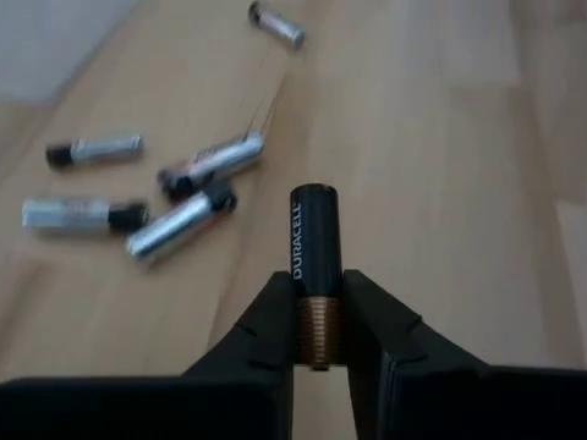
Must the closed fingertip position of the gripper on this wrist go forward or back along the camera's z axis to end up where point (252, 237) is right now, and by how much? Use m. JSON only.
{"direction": "forward", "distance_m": 0.061}

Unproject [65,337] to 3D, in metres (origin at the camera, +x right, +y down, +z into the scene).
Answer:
(-0.086, 0.044, 0.143)

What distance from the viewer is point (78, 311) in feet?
0.488

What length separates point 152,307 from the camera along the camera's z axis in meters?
0.151

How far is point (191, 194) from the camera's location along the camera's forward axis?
0.570 ft

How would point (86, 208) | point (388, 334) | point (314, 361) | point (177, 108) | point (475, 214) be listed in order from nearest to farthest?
point (388, 334)
point (314, 361)
point (86, 208)
point (475, 214)
point (177, 108)

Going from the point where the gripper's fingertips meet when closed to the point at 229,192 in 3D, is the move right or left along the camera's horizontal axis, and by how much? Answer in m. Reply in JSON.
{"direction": "left", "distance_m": 0.031}

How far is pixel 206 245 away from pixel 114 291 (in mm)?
41

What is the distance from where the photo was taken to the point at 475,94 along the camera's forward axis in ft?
0.749

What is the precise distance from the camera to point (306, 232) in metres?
0.107

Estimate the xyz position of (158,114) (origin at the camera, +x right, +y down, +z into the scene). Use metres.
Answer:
(-0.072, -0.056, 0.205)

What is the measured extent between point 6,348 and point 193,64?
17.2cm

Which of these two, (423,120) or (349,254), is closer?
(349,254)

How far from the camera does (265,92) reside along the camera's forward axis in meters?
0.219

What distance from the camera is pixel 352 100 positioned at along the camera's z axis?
0.220 m

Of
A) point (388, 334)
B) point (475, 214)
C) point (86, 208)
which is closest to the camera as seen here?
point (388, 334)

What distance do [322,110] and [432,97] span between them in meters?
0.063

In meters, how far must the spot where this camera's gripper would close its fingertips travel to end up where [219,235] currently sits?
0.071

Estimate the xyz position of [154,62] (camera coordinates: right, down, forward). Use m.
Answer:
(-0.081, -0.092, 0.227)

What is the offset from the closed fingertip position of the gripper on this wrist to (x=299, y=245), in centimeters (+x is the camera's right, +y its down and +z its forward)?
(-0.2, -1.3, -0.3)

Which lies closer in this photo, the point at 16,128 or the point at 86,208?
the point at 86,208

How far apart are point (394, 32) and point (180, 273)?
0.665ft

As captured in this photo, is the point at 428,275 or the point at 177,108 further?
the point at 177,108

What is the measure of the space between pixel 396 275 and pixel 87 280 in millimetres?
127

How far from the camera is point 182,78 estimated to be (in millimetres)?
221

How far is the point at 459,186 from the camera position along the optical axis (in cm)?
19.3

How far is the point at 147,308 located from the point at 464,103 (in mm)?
195
